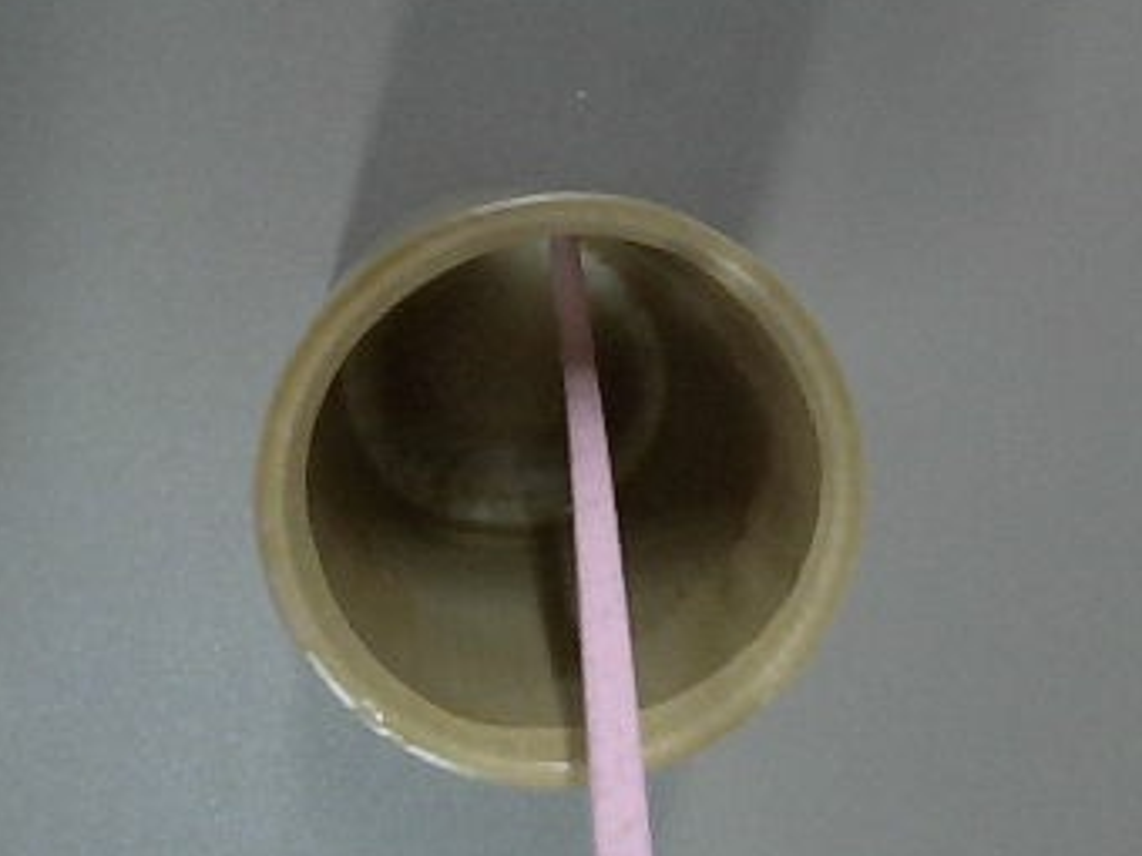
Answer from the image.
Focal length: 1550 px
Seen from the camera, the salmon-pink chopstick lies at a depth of 198 millimetres.
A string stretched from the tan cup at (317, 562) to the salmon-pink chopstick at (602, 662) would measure 45 millimetres.
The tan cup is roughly 86 millimetres across.
